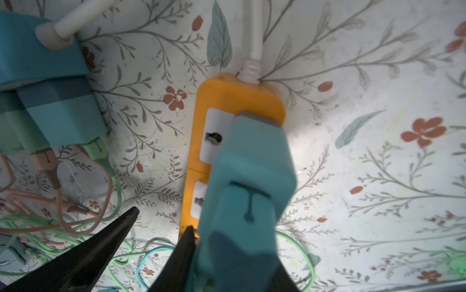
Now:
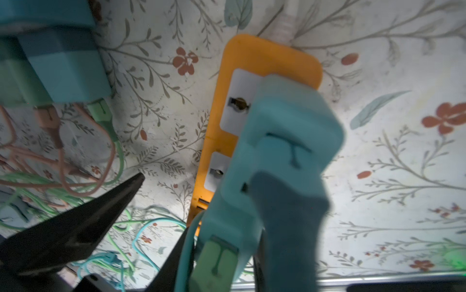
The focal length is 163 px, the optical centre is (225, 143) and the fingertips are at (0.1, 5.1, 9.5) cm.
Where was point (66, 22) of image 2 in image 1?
[61, 75]
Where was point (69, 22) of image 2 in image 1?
[64, 75]
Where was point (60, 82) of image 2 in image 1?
[56, 128]
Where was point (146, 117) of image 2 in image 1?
[141, 151]
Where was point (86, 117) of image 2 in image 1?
[83, 155]
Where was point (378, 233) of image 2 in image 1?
[380, 247]
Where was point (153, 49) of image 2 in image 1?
[144, 89]
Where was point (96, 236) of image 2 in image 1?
[91, 278]
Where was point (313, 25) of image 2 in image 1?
[288, 60]
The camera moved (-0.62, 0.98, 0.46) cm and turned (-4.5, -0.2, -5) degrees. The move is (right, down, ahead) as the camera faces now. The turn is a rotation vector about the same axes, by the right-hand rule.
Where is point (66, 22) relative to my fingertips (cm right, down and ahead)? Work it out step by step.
Same point in image 1: (61, 75)
Lens distortion: small, but non-square pixels can throw off triangulation
Depth by eye ≈ 10.0 cm
Right of the camera ≈ -9.8 cm
Down from the camera ≈ -6.9 cm
From the fingertips = (right, down, depth) - fingertips = (-9.8, -6.9, 10.0) - (0.1, 5.1, 9.5) = (-9.9, -12.0, 0.5) cm
Between the fingers? no
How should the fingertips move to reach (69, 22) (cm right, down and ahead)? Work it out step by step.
Same point in image 1: (64, 75)
Lens distortion: small, but non-square pixels can throw off triangulation
Depth by eye ≈ 10.1 cm
Right of the camera ≈ -9.7 cm
Down from the camera ≈ -6.9 cm
From the fingertips = (right, down, depth) - fingertips = (-9.7, -6.9, 10.1) - (0.1, 5.1, 9.5) = (-9.8, -12.0, 0.6) cm
Between the fingers? no
